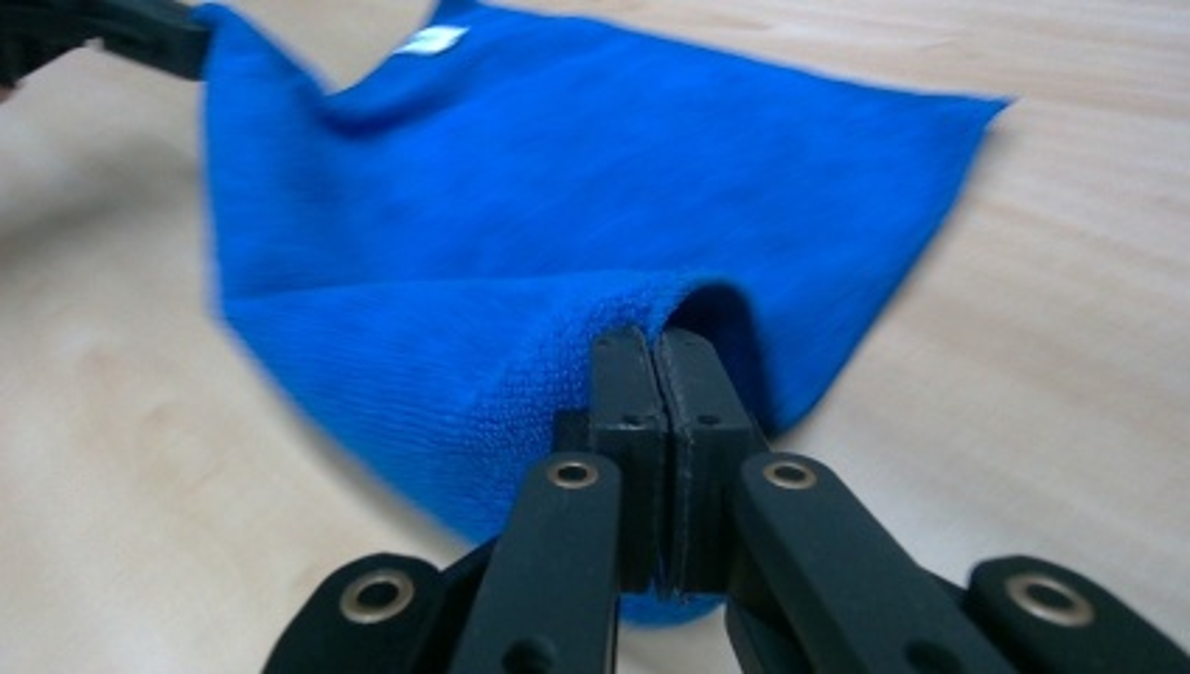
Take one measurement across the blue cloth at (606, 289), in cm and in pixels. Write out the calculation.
Real size ≈ 21.3 cm
Edge pixels: (217, 234), (864, 326)
Size in pixels = √((864 − 217)² + (326 − 234)²) = 654 px
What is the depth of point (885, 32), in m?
0.248
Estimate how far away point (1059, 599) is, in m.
0.054
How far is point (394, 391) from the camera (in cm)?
15.0
